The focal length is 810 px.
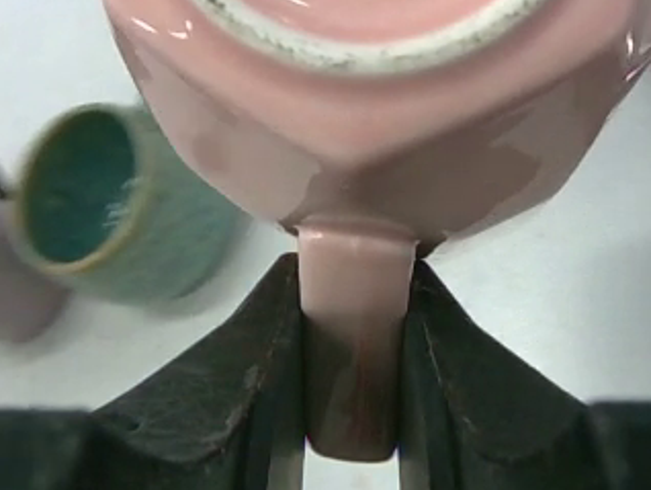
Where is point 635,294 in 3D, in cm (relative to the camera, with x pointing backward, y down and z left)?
(-36.5, 2.2, -14.2)

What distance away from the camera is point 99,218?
493 mm

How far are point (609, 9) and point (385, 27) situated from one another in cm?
2.5

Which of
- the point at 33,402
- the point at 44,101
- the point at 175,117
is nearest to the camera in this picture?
the point at 175,117

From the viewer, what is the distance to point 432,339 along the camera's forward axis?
10.2 cm

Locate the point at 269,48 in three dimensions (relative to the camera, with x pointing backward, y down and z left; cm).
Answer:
(-8.5, -2.1, 0.6)

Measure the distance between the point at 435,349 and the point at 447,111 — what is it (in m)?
0.03

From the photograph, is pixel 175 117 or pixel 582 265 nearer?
pixel 175 117

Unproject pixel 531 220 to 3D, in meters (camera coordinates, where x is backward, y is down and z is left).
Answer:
(-0.395, -0.012, -0.102)

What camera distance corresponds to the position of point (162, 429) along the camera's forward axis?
0.07 meters

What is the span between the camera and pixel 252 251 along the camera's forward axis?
46.5 centimetres

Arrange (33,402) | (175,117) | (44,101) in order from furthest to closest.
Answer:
(44,101)
(33,402)
(175,117)

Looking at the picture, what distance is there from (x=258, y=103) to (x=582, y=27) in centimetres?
3.6

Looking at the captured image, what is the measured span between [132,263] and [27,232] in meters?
0.07

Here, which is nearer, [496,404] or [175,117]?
[496,404]

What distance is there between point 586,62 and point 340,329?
0.05 m

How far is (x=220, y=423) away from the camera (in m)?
0.08

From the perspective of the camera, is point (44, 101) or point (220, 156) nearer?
point (220, 156)

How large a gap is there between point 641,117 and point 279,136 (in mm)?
335

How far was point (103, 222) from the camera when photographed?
49.6 centimetres

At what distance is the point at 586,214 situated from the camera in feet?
1.26

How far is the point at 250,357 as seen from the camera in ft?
0.32

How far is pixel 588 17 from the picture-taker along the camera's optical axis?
0.280 feet
